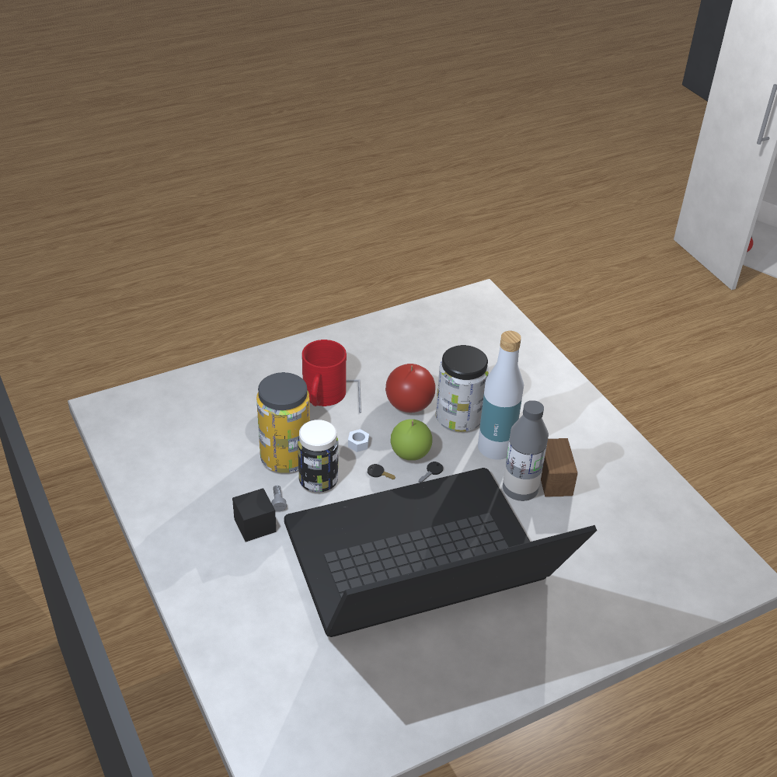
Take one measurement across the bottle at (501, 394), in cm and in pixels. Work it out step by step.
Physical span ≈ 5.9 cm
Opposite edges: (484, 392), (521, 397)
Apparent span = √((521 − 484)² + (397 − 392)²) = 37 px
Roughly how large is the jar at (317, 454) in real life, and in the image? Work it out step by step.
Physical span ≈ 11.5 cm
Opposite edges: (317, 419), (317, 492)
Apparent span = 492 − 419 = 73 px
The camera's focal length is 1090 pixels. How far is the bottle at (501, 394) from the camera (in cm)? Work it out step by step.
Depth = focal length × physical span ÷ apparent span = 1090 × 5.9 ÷ 37 = 173.8 cm
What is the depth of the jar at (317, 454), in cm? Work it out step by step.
Depth = focal length × physical span ÷ apparent span = 1090 × 11.5 ÷ 73 = 171.7 cm
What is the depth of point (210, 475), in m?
1.71
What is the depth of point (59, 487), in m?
2.53
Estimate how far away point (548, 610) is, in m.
1.54
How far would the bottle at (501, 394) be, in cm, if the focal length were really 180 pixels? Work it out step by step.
Depth = focal length × physical span ÷ apparent span = 180 × 5.9 ÷ 37 = 28.7 cm
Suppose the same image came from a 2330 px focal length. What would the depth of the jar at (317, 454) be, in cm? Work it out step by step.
Depth = focal length × physical span ÷ apparent span = 2330 × 11.5 ÷ 73 = 367.1 cm
